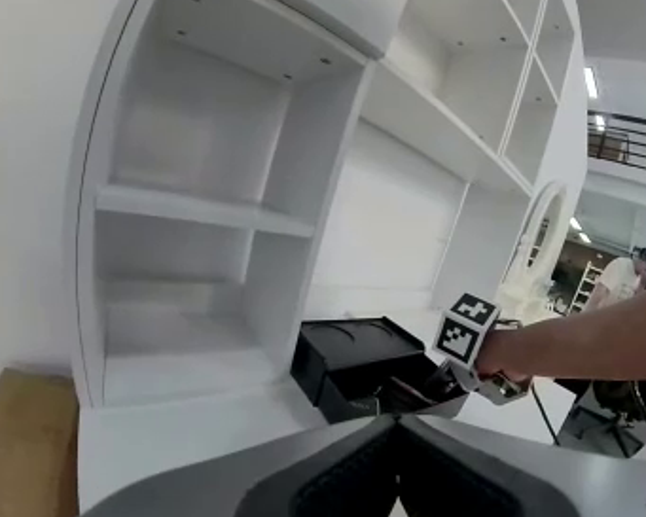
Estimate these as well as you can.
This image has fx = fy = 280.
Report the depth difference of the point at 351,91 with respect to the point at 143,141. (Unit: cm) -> -8.5 cm
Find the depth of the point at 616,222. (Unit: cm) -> 279.3 cm
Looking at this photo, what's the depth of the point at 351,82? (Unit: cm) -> 36.5 cm
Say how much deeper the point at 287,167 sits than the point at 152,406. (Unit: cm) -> 15.3 cm
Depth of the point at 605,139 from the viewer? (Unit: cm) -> 276.8 cm
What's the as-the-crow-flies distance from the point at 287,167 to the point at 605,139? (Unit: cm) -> 497.8 cm
